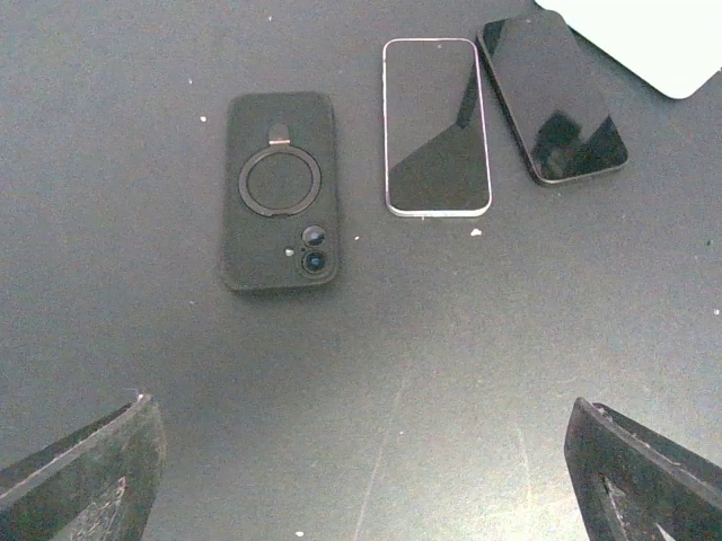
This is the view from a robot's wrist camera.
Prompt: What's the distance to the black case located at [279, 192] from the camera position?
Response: Approximately 29.5 centimetres.

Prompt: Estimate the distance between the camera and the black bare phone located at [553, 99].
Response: Approximately 32.7 centimetres.

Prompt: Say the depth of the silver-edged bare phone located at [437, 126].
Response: Approximately 32.1 centimetres.

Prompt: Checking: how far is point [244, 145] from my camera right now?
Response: Approximately 30.6 centimetres.

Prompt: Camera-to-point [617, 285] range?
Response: Approximately 28.6 centimetres.

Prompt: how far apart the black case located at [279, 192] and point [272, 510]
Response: Approximately 19.3 centimetres.

